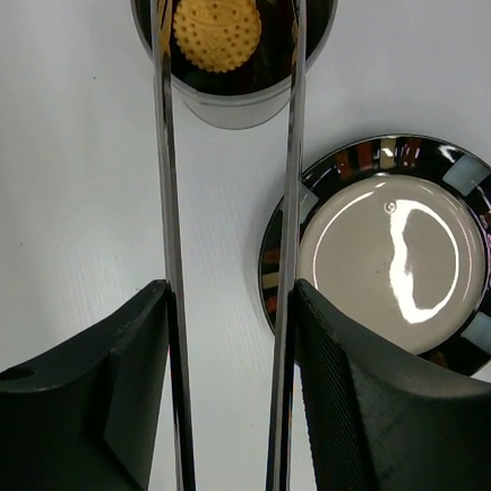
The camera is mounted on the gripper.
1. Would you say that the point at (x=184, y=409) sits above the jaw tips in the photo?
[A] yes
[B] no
B
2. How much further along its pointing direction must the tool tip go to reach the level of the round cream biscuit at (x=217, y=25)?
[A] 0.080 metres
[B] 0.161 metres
B
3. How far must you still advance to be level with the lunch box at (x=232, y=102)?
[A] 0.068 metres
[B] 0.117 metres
B
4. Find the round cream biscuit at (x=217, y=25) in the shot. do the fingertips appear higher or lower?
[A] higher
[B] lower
B
